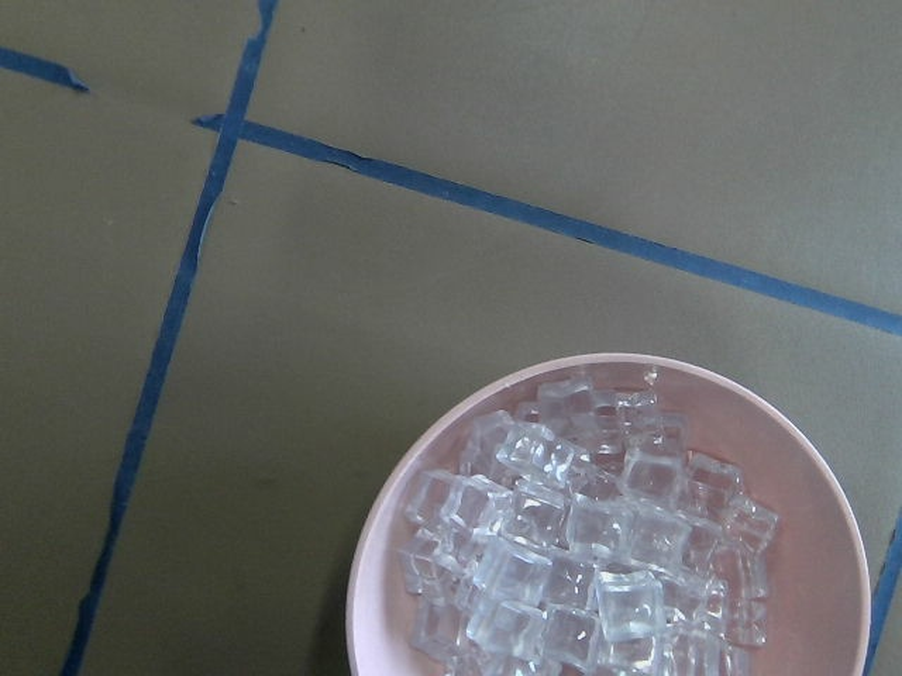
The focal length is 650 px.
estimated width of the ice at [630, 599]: 2.9 centimetres.
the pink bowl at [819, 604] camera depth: 27.2 centimetres.
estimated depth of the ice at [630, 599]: 28.4 centimetres.
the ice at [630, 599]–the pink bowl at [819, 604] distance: 7.7 centimetres.
